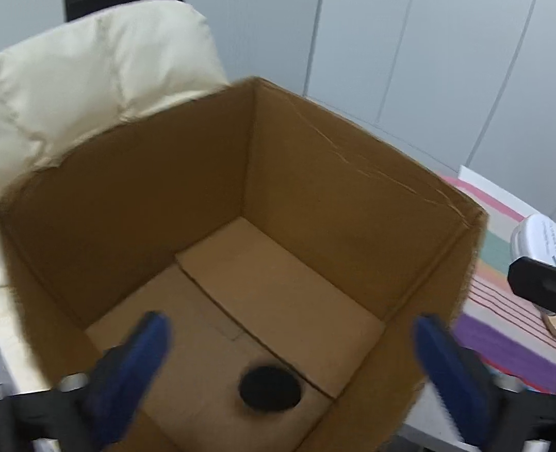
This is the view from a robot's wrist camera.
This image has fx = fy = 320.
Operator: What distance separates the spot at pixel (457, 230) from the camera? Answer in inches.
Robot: Looks like 9.9 inches.
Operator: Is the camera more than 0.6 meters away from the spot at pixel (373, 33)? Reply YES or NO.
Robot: YES
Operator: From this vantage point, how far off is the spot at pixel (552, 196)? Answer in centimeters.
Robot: About 95.7 centimeters from the camera.
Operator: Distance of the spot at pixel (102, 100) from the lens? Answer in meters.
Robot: Depth: 0.375 meters.
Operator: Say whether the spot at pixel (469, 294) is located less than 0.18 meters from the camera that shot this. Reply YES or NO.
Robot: NO
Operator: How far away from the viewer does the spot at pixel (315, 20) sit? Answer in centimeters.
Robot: The camera is 127.2 centimeters from the spot at pixel (315, 20).
